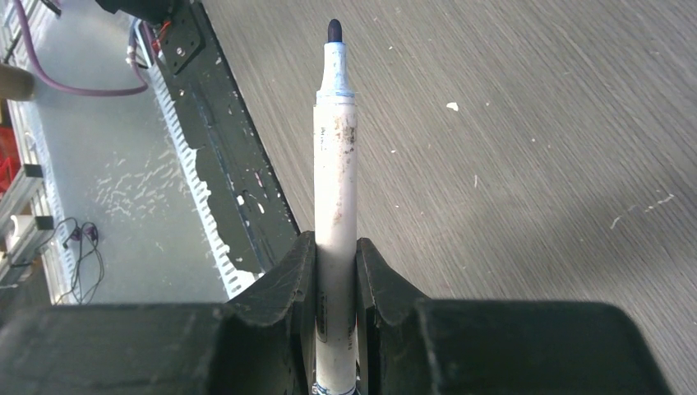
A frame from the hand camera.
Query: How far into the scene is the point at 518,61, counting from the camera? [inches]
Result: 10.6
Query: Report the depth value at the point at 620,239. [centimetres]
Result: 23.6
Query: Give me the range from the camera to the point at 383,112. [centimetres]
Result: 32.6
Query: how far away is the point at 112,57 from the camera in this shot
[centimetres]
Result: 56.9
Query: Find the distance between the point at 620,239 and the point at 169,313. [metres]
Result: 0.286
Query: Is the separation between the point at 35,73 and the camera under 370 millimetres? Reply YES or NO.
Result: NO
